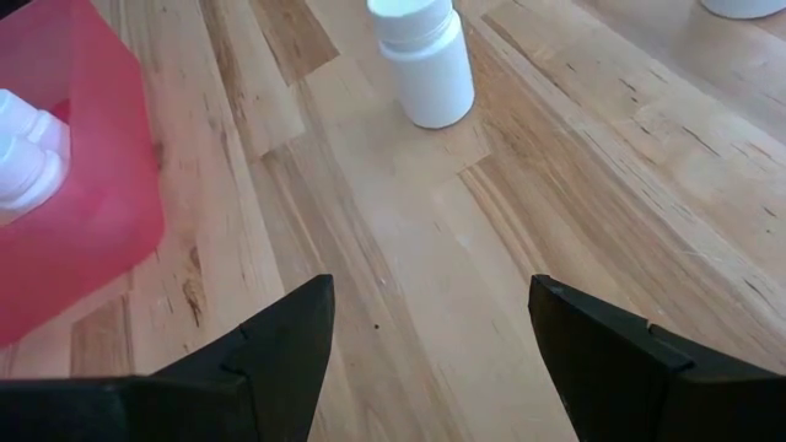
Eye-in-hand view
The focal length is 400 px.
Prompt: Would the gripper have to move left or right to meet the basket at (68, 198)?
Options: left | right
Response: left

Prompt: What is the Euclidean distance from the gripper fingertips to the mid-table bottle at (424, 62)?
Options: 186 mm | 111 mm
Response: 111 mm

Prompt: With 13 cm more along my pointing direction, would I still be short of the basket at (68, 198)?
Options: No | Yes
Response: No

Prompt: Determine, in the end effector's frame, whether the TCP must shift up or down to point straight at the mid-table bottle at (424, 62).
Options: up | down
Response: up

